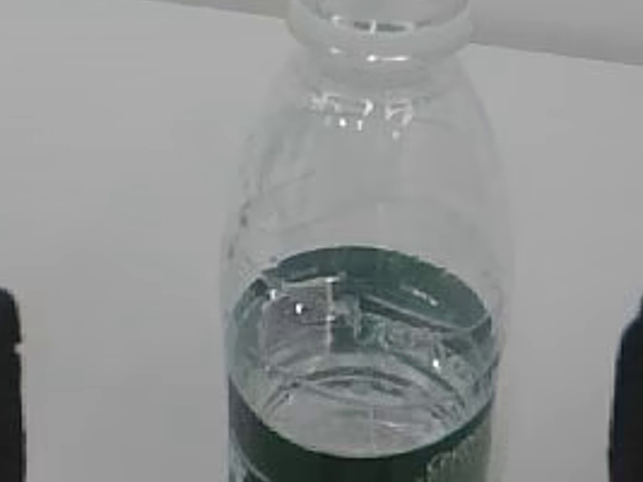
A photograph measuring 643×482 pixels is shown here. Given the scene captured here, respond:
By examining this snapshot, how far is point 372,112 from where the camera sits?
0.207 m

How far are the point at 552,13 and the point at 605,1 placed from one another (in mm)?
24

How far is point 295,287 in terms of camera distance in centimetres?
22.4

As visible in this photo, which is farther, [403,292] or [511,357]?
[511,357]

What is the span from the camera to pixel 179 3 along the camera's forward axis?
0.573 m

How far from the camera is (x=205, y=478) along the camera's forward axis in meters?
0.329

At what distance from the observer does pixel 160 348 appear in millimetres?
368

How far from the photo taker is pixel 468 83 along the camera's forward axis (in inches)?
19.42

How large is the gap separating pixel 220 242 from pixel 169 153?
0.061 meters

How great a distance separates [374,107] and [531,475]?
15.6cm

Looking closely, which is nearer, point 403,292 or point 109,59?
point 403,292

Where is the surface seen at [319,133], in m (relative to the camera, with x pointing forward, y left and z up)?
(0.212, 0.000, 0.019)

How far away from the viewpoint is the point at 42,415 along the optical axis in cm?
34.8

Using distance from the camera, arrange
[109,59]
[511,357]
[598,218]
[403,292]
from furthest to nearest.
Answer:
[109,59] > [598,218] > [511,357] > [403,292]

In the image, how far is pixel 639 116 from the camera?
47.3 cm

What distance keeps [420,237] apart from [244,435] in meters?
0.056

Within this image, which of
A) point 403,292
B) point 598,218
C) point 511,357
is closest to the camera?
point 403,292

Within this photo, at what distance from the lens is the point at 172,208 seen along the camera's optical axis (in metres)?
0.425

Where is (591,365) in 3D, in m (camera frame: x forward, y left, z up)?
(0.362, -0.081, -0.037)

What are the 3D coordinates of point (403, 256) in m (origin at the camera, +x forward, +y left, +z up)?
(0.221, -0.015, -0.003)

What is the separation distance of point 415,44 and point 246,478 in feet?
0.330

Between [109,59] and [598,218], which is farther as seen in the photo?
[109,59]

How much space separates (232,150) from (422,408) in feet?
0.793
